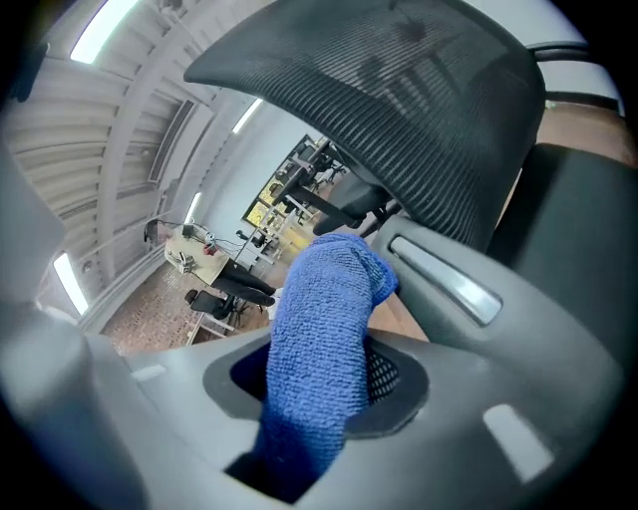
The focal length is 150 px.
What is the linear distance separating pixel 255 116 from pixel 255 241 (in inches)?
138.32

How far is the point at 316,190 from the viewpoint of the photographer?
13.586 feet

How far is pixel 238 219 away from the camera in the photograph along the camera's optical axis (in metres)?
4.77

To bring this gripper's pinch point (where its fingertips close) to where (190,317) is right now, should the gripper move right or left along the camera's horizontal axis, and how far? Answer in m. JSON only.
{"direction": "left", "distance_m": 2.832}

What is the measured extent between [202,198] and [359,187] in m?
4.90

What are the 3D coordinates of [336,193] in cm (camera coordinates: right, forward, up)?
(13.8, 92.4, 37.1)

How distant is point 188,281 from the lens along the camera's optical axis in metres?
3.27

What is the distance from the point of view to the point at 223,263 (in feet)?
4.76

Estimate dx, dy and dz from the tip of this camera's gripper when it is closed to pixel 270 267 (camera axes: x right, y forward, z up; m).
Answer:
(-0.994, 3.202, -0.308)

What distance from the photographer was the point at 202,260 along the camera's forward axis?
1.33 m

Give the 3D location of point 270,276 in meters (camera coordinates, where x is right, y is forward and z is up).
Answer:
(-0.871, 2.867, -0.491)

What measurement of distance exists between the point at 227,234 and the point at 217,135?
317.3cm

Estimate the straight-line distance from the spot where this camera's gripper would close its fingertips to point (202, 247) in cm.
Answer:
172.0

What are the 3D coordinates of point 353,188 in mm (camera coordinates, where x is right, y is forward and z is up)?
(200, 738, 328)

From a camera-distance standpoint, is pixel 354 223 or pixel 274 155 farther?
pixel 274 155

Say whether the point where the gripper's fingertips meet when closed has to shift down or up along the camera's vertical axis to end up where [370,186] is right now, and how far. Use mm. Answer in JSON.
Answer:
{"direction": "up", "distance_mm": 332}

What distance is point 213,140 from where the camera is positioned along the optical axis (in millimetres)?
2779

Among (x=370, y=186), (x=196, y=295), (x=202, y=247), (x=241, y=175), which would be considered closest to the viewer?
(x=370, y=186)

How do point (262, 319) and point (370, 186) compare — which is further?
point (262, 319)

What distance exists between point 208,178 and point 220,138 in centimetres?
118.4

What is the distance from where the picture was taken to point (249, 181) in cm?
422.5

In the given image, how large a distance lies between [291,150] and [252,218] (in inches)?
101.33

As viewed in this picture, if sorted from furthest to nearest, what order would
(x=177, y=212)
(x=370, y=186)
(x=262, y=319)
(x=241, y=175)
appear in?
(x=241, y=175)
(x=177, y=212)
(x=262, y=319)
(x=370, y=186)

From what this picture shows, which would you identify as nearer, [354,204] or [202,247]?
[354,204]

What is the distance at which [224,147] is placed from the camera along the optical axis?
3.25 metres

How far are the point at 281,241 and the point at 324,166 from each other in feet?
6.95

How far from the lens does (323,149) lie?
2.959 feet
